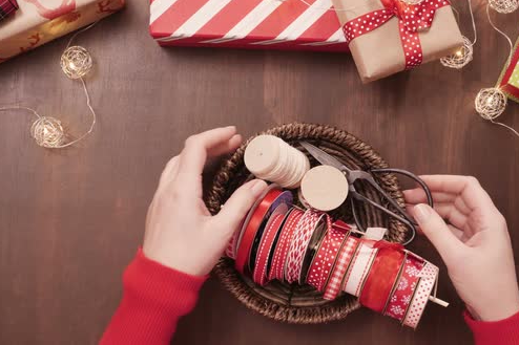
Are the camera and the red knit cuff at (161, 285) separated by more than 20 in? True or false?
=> True.
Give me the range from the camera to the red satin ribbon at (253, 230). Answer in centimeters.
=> 82 cm.
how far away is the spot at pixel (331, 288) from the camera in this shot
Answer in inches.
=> 32 in.
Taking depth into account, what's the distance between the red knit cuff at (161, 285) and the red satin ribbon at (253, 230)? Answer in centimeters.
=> 11 cm.
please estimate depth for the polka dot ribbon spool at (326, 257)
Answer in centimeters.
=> 81 cm.
